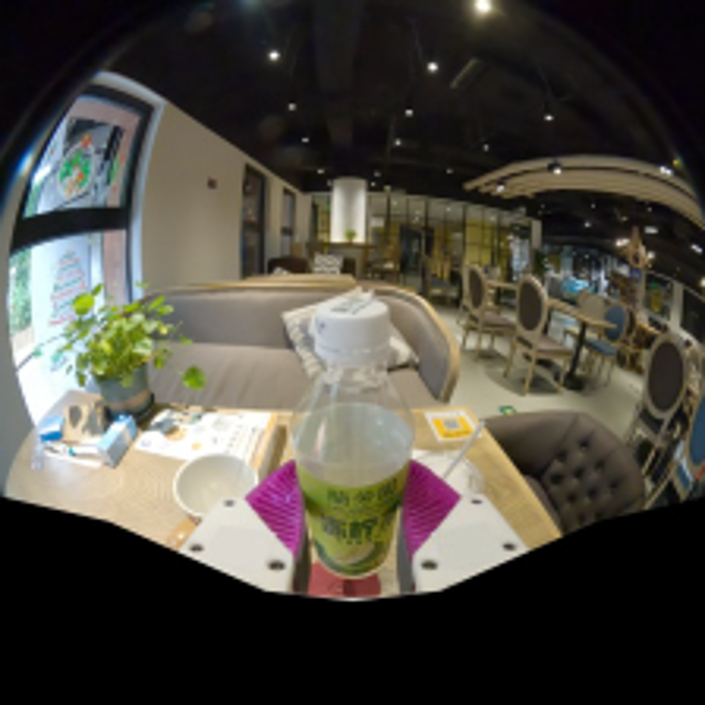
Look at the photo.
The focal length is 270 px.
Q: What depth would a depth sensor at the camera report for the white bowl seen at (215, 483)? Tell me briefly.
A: Around 9.1 in.
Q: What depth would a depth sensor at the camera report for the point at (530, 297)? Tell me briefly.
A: Around 72.9 in.
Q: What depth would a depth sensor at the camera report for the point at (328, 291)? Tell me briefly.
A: Around 55.8 in.
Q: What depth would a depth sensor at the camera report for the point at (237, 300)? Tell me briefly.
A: Around 54.0 in.
